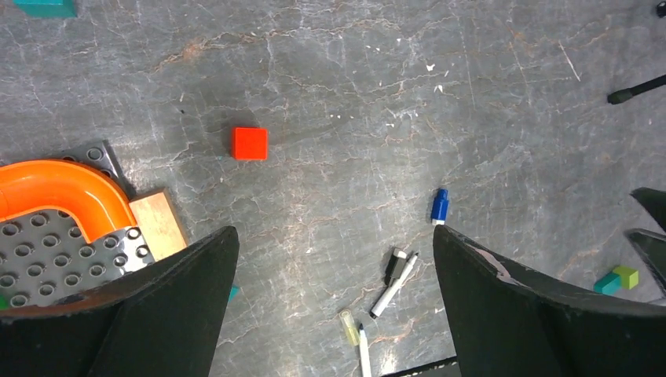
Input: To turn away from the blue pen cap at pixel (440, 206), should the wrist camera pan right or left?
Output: Left
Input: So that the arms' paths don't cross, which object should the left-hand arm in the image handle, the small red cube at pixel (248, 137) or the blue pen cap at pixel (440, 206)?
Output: The small red cube
